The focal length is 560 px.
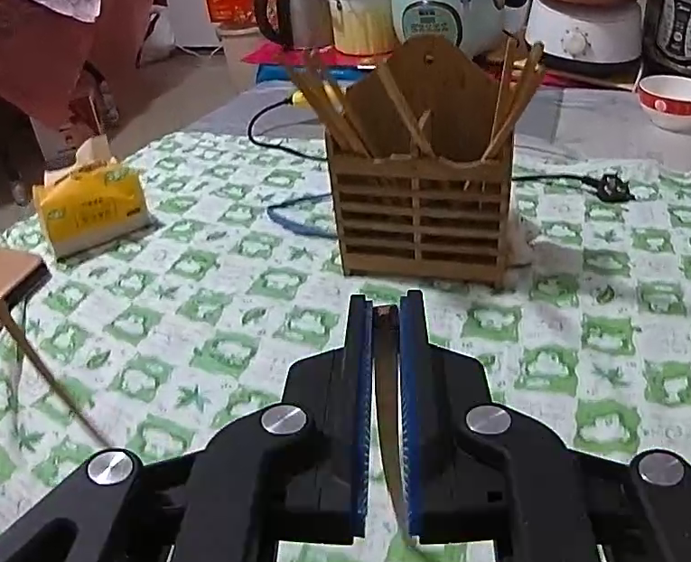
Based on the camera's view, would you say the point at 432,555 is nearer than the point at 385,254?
Yes

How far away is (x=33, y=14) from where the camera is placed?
1.404m

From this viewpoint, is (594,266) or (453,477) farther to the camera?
(594,266)

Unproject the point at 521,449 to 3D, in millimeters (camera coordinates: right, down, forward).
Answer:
(24, 25, 74)

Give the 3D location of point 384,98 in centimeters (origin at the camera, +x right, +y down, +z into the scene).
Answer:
(3.2, -15.0, 44.3)

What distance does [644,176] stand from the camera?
56.3 centimetres

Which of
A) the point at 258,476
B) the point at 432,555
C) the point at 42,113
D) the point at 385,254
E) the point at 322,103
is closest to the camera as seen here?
the point at 258,476

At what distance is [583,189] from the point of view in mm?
565

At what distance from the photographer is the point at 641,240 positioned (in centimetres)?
47.8

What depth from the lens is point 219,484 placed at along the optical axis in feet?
0.230

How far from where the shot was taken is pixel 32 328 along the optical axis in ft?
1.477

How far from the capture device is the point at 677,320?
1.261 ft

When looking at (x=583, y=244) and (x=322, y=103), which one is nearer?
(x=322, y=103)

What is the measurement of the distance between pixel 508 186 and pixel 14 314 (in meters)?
0.449

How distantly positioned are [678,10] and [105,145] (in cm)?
90.5

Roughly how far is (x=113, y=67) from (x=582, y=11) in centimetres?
185.1

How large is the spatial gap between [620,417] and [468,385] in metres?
0.290

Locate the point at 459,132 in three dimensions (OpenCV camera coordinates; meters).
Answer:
(0.094, -0.122, 0.441)

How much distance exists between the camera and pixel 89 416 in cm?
37.0

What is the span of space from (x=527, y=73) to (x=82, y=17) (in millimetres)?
1792

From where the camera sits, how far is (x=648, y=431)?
1.022 ft

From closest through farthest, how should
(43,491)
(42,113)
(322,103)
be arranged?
(43,491) < (322,103) < (42,113)

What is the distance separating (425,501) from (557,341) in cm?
35.1
